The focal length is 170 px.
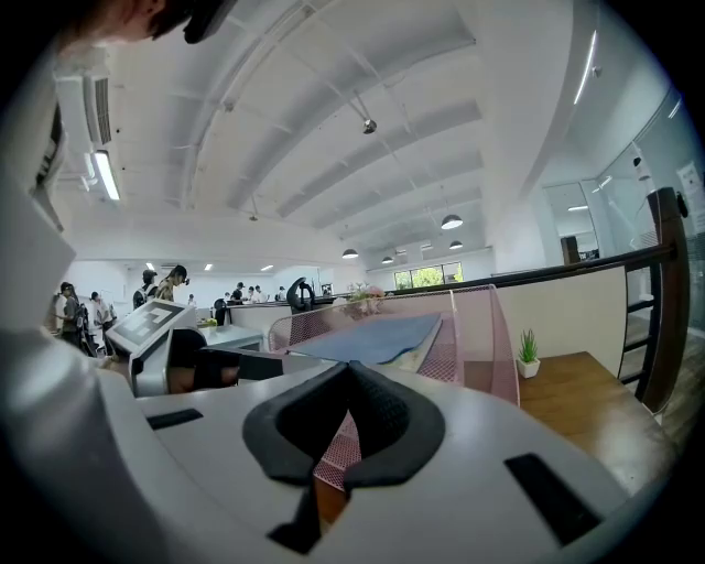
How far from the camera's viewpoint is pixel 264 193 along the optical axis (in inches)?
139.30

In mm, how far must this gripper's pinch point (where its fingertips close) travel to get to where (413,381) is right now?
50

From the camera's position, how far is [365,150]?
2.823 m

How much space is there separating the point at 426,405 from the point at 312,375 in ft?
0.207

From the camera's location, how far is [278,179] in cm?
320.1

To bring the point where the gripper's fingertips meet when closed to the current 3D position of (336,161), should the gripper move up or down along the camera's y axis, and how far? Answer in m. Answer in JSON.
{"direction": "up", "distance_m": 2.479}

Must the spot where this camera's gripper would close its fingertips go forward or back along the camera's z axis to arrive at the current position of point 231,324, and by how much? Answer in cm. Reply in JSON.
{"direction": "forward", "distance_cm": 193.9}

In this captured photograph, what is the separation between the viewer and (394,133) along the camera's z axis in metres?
2.404

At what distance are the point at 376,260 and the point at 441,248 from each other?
2.400 meters

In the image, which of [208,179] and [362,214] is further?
[362,214]

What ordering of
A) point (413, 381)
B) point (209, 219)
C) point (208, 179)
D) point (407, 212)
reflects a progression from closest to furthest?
1. point (413, 381)
2. point (208, 179)
3. point (209, 219)
4. point (407, 212)

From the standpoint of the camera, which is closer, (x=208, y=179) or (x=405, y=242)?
(x=208, y=179)

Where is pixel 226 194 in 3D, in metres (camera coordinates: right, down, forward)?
(-2.840, -1.924, 3.070)

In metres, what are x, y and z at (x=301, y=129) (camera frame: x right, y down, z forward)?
(-0.785, -2.393, 2.093)

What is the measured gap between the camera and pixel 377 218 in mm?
5194

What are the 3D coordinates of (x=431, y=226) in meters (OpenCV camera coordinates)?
(2.797, -1.789, 5.283)

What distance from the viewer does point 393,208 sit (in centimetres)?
468.6

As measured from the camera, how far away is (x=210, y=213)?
3.333 metres

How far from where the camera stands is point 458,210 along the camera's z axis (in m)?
4.496

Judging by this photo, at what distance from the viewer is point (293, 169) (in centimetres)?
303.9

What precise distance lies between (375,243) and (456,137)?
165.68 inches

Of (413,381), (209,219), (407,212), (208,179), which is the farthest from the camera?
(407,212)

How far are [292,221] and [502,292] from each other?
5.442 meters

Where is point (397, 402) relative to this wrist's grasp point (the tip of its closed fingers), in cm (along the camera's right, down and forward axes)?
(2.8, 0.4, -4.3)

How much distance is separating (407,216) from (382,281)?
2371mm

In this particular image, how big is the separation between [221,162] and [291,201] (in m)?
2.045

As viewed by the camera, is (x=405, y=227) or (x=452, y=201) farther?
(x=405, y=227)
